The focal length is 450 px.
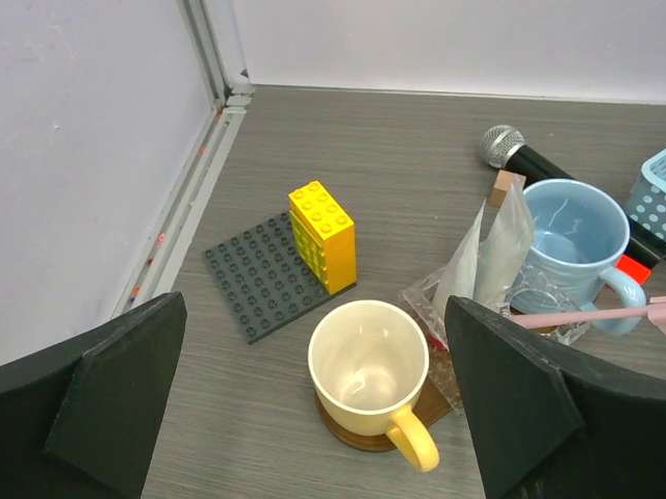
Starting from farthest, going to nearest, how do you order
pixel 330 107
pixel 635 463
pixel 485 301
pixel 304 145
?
pixel 330 107 → pixel 304 145 → pixel 485 301 → pixel 635 463

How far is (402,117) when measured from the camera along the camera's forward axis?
629 millimetres

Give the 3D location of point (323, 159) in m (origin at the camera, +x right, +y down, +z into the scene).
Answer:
(-0.013, -0.119, 0.593)

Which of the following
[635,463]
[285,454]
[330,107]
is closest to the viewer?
[635,463]

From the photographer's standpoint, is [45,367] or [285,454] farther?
[285,454]

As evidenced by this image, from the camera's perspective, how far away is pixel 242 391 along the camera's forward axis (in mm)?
421

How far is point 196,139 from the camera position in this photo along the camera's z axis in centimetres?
68.2

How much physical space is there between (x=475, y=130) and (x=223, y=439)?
484 mm

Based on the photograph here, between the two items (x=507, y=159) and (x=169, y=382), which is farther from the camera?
(x=507, y=159)

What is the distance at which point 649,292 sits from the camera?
45.3 centimetres

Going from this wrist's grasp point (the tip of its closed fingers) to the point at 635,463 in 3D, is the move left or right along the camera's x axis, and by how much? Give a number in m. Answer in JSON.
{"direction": "right", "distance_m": 0.048}

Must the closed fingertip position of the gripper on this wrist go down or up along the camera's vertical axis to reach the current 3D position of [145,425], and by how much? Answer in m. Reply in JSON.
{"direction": "down", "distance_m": 0.027}

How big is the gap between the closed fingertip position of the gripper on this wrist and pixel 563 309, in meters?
0.258

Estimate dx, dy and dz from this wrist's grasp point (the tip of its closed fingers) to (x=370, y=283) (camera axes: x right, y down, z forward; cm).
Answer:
(4.7, 1.7, 33.1)

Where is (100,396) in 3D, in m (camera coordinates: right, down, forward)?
(-0.049, 0.031, 0.092)

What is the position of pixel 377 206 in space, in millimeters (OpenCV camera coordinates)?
(52, -52, 541)

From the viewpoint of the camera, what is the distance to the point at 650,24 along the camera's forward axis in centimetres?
55.5

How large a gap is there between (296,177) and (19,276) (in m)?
0.320

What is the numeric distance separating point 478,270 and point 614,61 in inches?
17.58

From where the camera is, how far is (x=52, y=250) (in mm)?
428

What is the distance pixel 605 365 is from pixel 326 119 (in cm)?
59.2

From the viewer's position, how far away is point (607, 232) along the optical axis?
0.390 m

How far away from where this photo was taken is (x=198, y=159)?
2.104 feet

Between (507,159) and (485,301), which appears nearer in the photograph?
(485,301)

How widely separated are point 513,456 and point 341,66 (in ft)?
2.148

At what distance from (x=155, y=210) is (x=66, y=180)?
0.166m

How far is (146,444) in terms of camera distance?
11.7 cm
